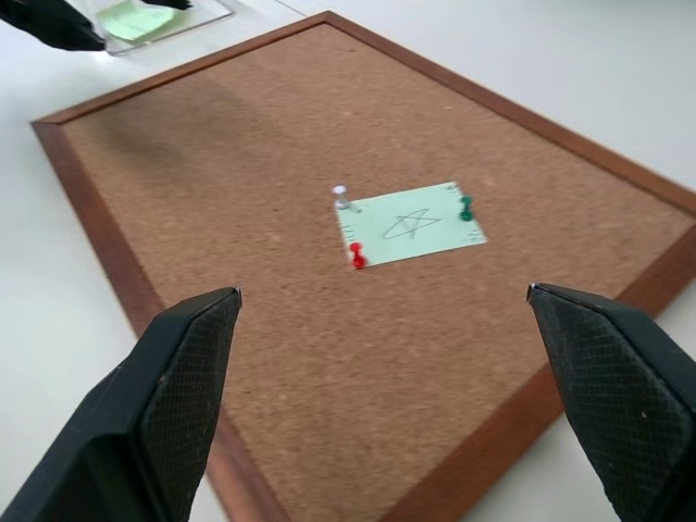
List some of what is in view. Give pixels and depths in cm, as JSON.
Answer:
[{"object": "green note", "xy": [408, 223], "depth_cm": 24.8}]

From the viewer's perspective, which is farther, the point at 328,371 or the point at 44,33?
the point at 44,33

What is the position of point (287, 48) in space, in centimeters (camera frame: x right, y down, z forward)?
(-5.2, -20.0, 39.6)

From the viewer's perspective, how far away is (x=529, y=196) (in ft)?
0.844

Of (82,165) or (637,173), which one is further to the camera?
(82,165)

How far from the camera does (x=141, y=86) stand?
0.365m

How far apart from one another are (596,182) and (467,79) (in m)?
0.138

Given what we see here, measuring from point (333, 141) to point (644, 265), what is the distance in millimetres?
202

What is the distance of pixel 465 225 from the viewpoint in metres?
0.245

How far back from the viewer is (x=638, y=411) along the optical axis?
0.066 metres

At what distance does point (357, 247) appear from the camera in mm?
232

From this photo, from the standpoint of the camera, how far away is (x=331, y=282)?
225 millimetres

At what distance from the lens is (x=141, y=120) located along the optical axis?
0.334 metres

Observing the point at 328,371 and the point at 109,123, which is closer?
the point at 328,371

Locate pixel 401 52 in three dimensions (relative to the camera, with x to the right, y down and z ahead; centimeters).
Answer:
(5.2, -18.6, 37.6)

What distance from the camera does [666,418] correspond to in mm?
60

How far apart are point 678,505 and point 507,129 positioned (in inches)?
10.96

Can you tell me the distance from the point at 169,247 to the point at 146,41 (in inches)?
12.49
